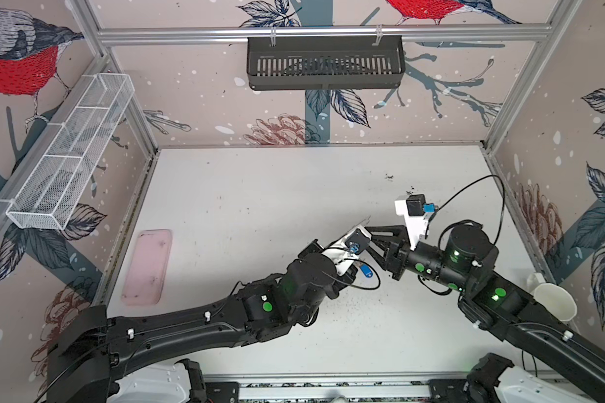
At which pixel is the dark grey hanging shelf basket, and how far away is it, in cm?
(274, 63), 97.3 cm
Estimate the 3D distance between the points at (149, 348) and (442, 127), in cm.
111.2
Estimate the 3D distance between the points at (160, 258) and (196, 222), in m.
0.15
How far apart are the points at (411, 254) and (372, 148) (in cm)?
69.3
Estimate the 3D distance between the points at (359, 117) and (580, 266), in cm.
73.3
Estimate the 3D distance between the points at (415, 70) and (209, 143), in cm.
75.0
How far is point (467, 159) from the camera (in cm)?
121.2
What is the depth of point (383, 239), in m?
0.64
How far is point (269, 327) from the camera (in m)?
0.54
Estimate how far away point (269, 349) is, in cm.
82.4
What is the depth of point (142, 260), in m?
0.96
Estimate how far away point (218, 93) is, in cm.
114.6
